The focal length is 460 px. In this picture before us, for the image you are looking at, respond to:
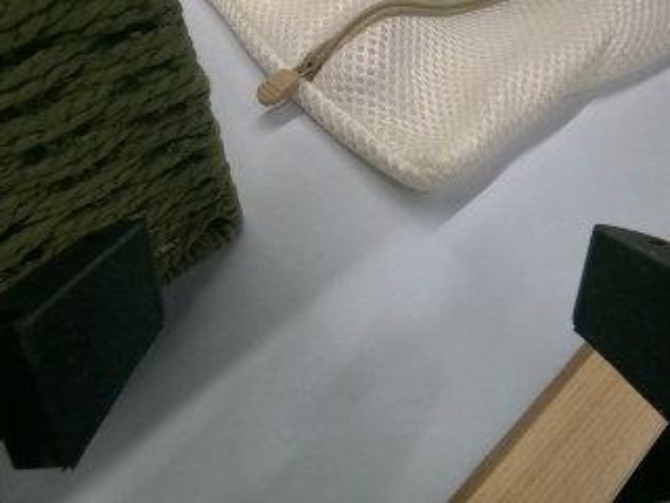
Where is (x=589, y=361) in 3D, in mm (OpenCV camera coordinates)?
(77, 33, 136)

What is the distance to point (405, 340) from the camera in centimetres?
13.3

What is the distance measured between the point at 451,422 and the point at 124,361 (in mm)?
84

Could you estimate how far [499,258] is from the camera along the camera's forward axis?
14.6 cm

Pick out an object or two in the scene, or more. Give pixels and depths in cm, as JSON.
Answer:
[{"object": "basket wall", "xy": [49, 126], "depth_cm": 8.4}]

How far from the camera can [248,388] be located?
12.6cm

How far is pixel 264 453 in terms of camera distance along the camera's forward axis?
0.387 feet

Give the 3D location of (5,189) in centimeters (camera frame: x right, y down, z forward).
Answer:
(-6.4, -1.2, 8.7)

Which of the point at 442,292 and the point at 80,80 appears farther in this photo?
the point at 442,292

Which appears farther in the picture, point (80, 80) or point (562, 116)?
point (562, 116)

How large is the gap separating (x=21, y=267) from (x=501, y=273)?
0.423 feet

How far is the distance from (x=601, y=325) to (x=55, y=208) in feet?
0.372

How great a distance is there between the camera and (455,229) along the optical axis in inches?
5.98

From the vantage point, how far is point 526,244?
149 millimetres

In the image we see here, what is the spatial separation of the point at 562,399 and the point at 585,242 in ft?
0.172

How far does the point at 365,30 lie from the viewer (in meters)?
0.173

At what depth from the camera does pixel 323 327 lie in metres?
0.135
